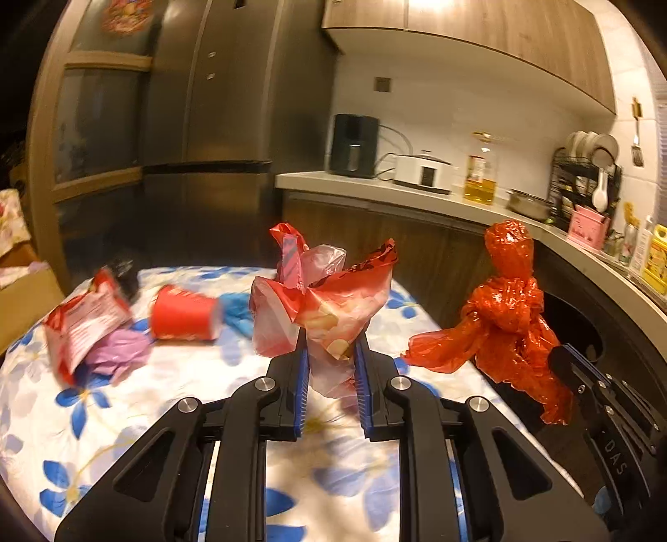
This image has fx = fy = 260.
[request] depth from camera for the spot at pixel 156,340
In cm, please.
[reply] Maybe 27.0 centimeters.
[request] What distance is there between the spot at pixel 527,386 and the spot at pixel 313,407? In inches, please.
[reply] It comes to 7.6 inches.
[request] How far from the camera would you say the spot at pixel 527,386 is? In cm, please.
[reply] 12.5 centimeters from the camera.
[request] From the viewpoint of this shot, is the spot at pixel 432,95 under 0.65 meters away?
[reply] No
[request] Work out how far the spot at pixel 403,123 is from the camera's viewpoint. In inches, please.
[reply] The spot at pixel 403,123 sits about 46.0 inches away.
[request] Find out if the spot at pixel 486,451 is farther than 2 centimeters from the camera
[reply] Yes
